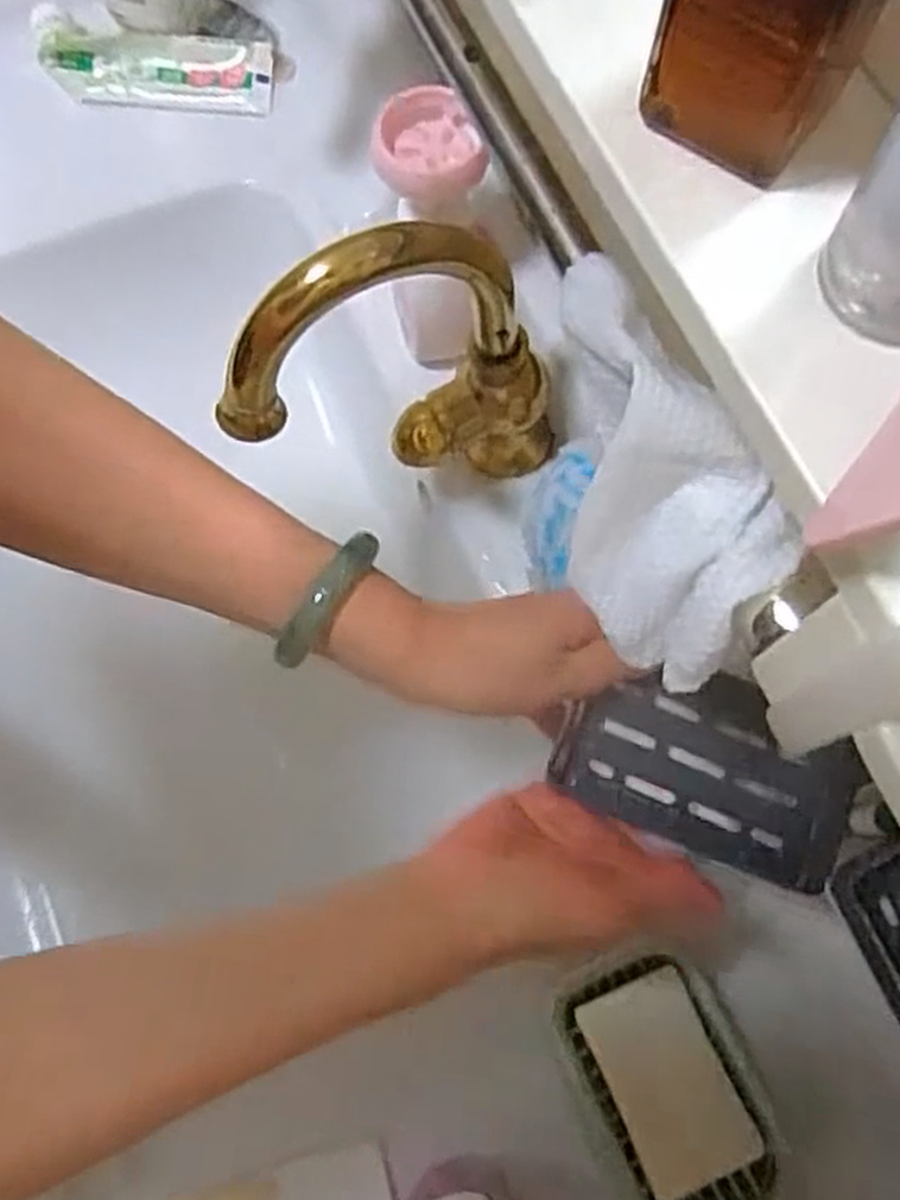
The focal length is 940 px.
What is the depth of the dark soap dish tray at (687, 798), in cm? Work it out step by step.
Edges: (569, 715), (848, 834)
Real size ~ 13.8 cm
Size in pixels = sqrt((848 - 569)**2 + (834 - 715)**2) = 303 px
Depth = focal length * real size / size in pixels = 940 * 13.8 / 303 = 42.8 cm
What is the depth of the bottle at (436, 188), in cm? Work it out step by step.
Edges: (410, 87), (454, 366)
Real size ~ 17.5 cm
Size in pixels = sqrt((454 - 410)**2 + (366 - 87)**2) = 282 px
Depth = focal length * real size / size in pixels = 940 * 17.5 / 282 = 58.3 cm
